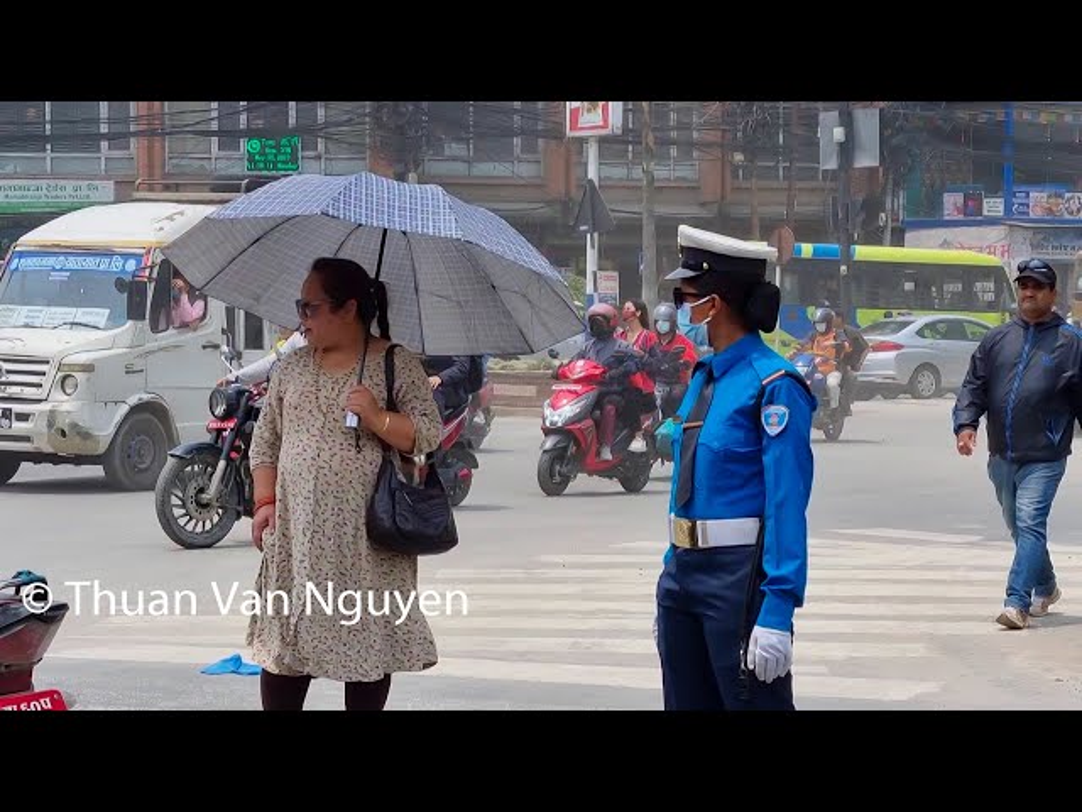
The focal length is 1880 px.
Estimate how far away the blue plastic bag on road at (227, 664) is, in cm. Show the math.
Edge pixels: (201, 669), (260, 670)
Real size ≈ 24.1 cm
Apparent size = √((260 - 201)² + (670 - 669)²) = 59 px
Depth = focal length × real size / apparent size = 1880 × 24.1 / 59 = 767.9 cm
